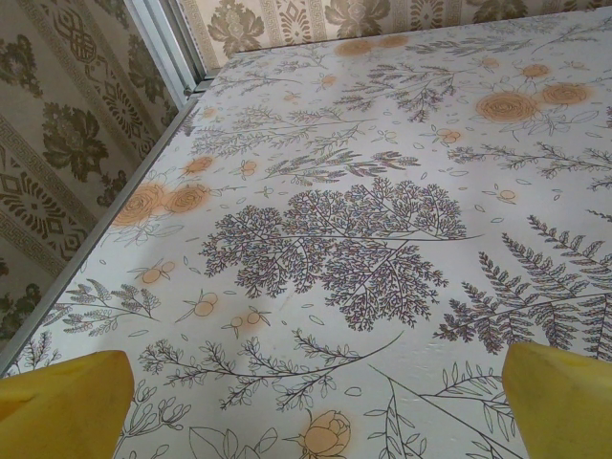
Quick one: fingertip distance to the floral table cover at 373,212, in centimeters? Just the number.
14.4

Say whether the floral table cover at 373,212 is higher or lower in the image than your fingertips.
higher

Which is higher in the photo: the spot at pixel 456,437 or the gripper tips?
the gripper tips

